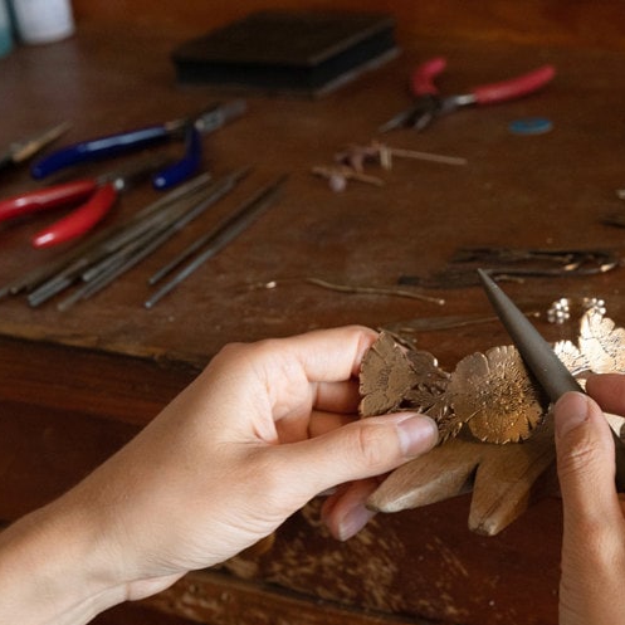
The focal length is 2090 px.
<question>Work out how far the blue-handled pliers seen at <145, 141> is from the camera's viewpoint.</question>
<answer>~1.33 m</answer>
<question>Report the depth value at the needle-nose pliers seen at <452, 102>.</question>
<answer>~1.34 m</answer>
<question>Which of these is bigger in the real scene: the blue-handled pliers seen at <145, 141> or the needle-nose pliers seen at <452, 102>?</question>
<answer>the blue-handled pliers</answer>
<question>Please estimate how far the blue-handled pliers seen at <145, 141> lies from the needle-nose pliers seen at <452, 102>.</question>
<answer>~0.20 m</answer>
